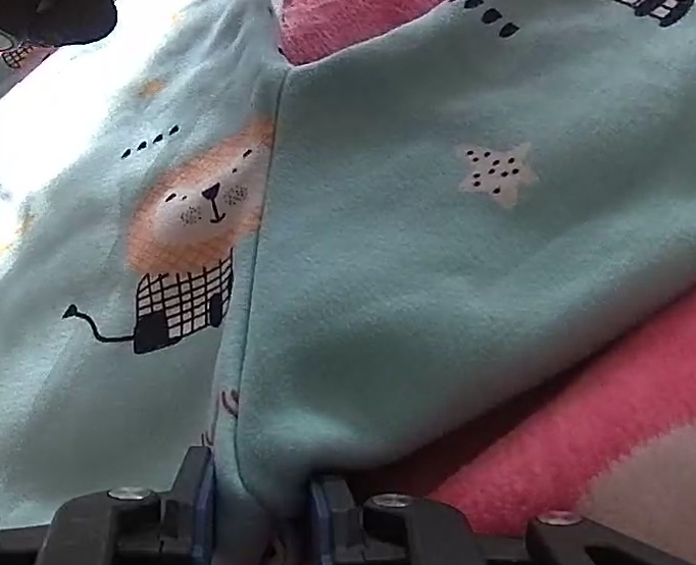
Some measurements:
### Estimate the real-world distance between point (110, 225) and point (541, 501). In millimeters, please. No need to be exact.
171

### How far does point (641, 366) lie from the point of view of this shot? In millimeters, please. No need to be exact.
123

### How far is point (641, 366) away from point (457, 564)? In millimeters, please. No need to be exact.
59

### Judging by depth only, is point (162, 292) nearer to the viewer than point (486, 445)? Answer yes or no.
No.

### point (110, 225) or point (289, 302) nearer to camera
point (289, 302)

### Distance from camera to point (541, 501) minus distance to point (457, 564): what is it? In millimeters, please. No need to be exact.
36

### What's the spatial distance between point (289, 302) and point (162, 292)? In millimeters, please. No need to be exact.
53

